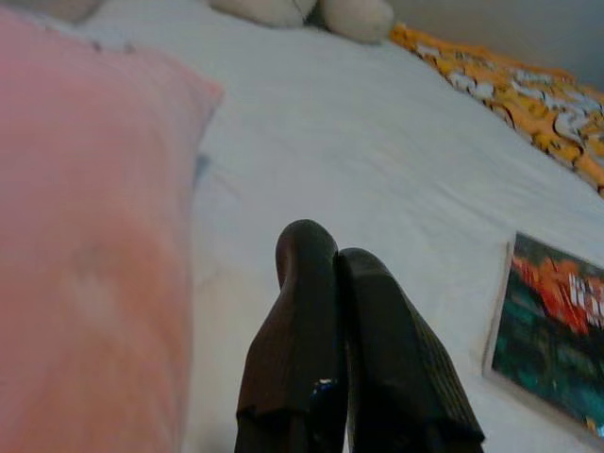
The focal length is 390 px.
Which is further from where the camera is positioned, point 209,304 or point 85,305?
point 209,304

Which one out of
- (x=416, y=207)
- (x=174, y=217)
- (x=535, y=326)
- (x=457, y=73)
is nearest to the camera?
(x=174, y=217)

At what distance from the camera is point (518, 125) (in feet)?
2.41

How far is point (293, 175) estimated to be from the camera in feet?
1.34

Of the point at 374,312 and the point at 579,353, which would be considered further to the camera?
the point at 579,353

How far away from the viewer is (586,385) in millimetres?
274

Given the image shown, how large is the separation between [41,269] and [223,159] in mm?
302

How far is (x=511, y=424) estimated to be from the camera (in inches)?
9.76

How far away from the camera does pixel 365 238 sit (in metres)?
0.35

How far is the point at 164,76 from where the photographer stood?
9.55 inches

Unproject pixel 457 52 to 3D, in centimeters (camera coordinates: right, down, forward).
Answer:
(43.7, -50.4, 109.7)

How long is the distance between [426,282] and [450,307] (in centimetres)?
2.8

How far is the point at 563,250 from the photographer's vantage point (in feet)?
1.39

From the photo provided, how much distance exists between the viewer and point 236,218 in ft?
1.08

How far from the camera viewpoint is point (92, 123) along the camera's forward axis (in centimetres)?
15.9

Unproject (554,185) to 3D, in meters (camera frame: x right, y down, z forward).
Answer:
(0.368, -0.063, 0.564)

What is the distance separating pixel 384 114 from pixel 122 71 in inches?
18.92

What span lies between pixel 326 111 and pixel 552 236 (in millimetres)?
336

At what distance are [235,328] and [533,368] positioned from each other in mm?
215

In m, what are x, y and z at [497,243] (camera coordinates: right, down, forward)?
(0.202, 0.016, 0.402)

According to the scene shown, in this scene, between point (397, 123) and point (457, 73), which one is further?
point (457, 73)

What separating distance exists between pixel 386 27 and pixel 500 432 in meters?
0.99

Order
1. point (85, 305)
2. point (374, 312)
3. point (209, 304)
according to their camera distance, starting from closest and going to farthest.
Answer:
point (374, 312)
point (85, 305)
point (209, 304)
